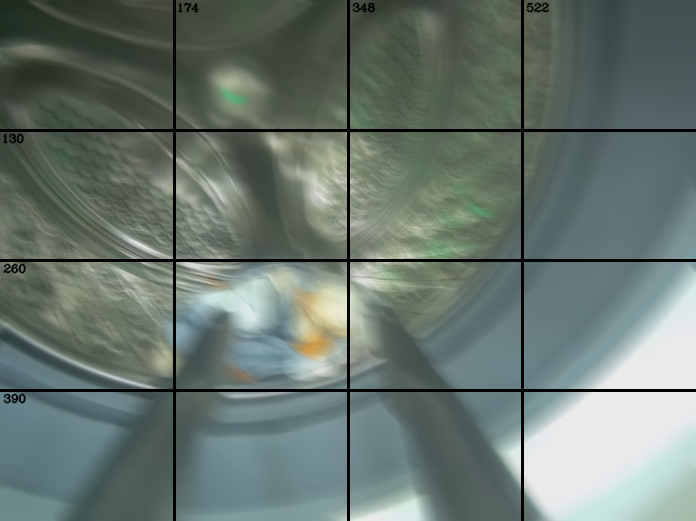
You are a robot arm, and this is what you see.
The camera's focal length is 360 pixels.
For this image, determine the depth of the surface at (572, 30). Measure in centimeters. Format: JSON {"answer_cm": 16.0}
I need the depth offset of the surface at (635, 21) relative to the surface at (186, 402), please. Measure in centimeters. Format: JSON {"answer_cm": 5.8}
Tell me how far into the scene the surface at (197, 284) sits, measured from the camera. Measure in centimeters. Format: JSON {"answer_cm": 45.5}
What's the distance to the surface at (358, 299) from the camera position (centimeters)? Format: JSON {"answer_cm": 26.8}
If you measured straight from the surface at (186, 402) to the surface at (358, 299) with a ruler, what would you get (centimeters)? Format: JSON {"answer_cm": 20.2}
